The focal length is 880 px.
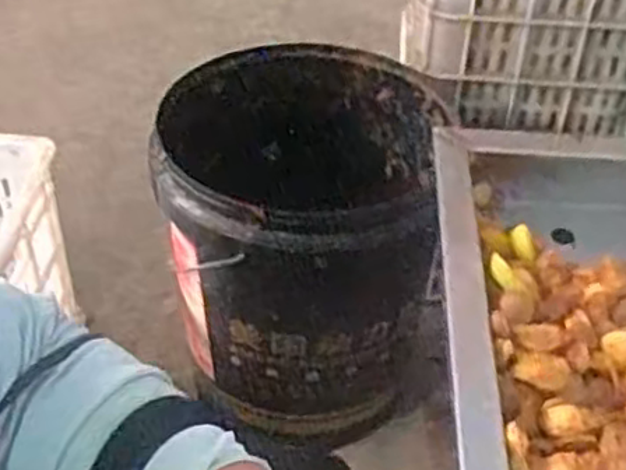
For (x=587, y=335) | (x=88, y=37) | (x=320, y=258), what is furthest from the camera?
(x=88, y=37)

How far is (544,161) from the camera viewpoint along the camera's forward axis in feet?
2.327

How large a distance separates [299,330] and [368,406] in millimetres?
162

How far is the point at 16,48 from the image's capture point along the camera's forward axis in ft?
5.302

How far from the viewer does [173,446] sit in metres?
0.322

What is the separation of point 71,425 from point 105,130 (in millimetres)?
1135

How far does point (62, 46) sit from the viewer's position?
63.36 inches

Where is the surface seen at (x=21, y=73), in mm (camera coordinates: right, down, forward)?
(-516, -286, 1550)

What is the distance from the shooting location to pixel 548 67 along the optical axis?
3.134 feet

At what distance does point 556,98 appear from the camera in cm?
97.8

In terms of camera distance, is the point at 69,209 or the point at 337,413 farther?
the point at 69,209

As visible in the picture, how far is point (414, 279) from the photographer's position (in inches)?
32.70

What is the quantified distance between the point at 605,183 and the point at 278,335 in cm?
33.7

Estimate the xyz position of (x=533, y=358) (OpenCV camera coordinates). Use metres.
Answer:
(0.137, 0.077, 0.545)

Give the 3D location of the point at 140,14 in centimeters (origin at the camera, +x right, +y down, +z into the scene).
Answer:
(-33.5, -42.7, 169.8)

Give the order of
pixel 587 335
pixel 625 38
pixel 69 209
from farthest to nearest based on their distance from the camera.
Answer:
pixel 69 209, pixel 625 38, pixel 587 335

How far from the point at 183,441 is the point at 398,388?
656 millimetres

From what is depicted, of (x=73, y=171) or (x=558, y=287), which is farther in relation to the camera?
(x=73, y=171)

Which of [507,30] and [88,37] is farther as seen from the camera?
[88,37]

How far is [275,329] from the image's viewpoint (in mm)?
851

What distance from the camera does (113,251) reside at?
1233 millimetres

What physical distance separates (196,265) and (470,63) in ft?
1.255

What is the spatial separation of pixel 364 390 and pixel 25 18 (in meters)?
1.115
